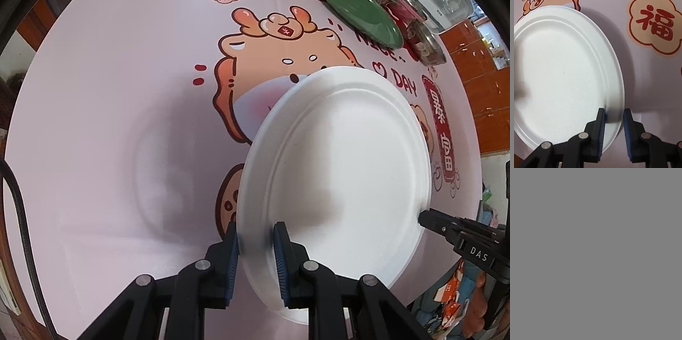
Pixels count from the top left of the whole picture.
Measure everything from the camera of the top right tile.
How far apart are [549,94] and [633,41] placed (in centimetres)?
13.1

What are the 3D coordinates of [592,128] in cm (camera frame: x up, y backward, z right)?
(-3.5, -9.3, -0.5)

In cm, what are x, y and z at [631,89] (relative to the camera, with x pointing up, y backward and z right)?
(-0.7, -14.0, 3.9)

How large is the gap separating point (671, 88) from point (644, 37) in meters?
0.070

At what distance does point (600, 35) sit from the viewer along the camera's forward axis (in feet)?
0.389

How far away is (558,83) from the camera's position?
0.156m

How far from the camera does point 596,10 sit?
15.5 cm

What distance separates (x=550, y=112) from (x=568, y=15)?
130mm

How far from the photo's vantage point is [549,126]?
168 mm

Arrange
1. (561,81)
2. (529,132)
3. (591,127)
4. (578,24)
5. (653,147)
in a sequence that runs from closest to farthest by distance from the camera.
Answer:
(653,147)
(591,127)
(578,24)
(561,81)
(529,132)

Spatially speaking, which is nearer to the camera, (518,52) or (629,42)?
(629,42)

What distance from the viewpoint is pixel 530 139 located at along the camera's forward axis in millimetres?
176

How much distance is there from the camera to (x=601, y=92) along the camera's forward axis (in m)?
0.133

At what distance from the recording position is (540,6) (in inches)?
7.64

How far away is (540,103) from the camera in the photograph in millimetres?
170

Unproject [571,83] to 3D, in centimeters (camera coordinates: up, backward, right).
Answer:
(0.0, -14.9, -3.2)

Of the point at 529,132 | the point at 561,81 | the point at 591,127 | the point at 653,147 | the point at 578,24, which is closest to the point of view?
the point at 653,147

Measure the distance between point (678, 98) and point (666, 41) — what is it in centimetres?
7.0

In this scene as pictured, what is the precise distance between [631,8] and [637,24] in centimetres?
2.7

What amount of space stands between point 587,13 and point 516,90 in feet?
0.572

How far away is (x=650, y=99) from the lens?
13.3 cm

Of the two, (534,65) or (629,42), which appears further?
(534,65)

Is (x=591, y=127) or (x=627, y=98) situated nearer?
(x=591, y=127)
